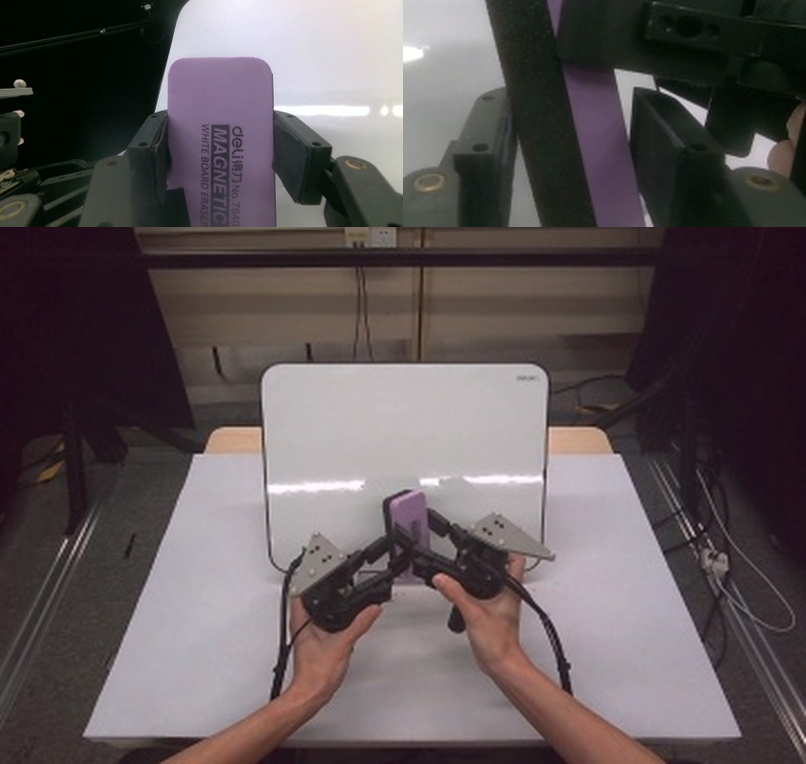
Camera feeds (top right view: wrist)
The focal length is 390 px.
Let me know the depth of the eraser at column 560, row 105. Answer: 10.6 cm
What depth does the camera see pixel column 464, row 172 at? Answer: 7.0 cm
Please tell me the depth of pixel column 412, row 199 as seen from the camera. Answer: 5.8 cm
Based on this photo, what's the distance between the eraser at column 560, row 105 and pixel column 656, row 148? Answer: 3.2 cm
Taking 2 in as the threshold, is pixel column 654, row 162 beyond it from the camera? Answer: yes
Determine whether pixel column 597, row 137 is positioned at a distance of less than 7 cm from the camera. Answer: no
